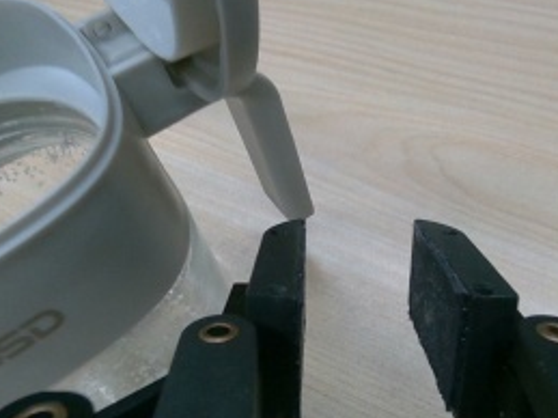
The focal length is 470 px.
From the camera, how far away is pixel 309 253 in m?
0.180

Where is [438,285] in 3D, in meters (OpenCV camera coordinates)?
(0.028, 0.014, 0.081)

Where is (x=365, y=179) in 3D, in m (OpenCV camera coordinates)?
(0.037, -0.012, 0.197)

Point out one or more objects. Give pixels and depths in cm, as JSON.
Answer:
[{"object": "jar", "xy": [1, 238], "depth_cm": 7.3}]

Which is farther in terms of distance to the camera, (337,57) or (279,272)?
(337,57)

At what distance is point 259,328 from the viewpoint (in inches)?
2.92

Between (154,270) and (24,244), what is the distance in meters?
0.026

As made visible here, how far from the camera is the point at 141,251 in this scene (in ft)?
0.297

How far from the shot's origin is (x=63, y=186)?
0.250 feet

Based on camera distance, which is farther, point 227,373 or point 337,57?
point 337,57

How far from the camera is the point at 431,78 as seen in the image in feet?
0.745

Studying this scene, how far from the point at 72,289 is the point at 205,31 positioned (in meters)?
0.050

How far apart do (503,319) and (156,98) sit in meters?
0.078

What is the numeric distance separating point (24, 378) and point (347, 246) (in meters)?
0.125

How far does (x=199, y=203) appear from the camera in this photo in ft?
0.667

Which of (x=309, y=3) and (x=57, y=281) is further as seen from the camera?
(x=309, y=3)

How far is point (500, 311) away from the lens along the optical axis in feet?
0.227

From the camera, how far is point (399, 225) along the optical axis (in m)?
0.181
